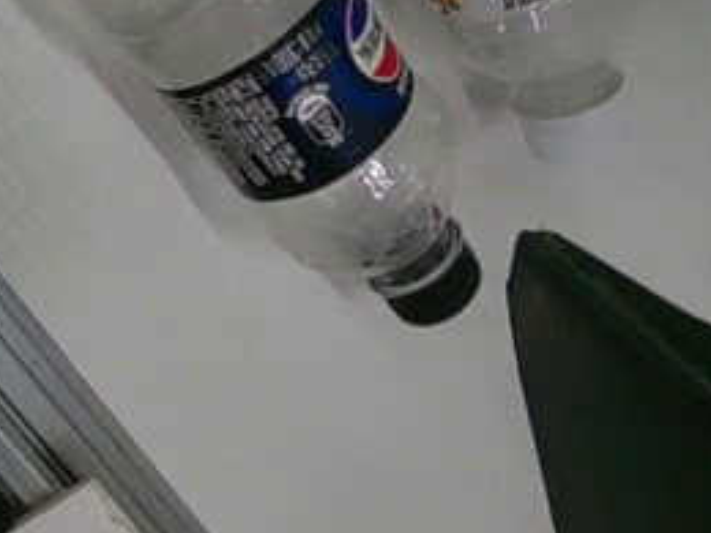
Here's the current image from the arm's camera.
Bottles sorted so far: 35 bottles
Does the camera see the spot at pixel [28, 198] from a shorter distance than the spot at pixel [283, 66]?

no

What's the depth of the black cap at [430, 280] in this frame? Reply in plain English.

The black cap at [430, 280] sits about 0.314 m away.

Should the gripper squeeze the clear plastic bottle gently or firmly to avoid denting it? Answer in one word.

Gently

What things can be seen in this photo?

There are two clear plastic bottles, a dark gripper finger, a white surface and a grey metal rail.

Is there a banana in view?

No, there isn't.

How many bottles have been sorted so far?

So far, 35 bottles have been sorted.

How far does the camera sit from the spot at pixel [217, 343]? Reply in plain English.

Depth: 0.342 m.

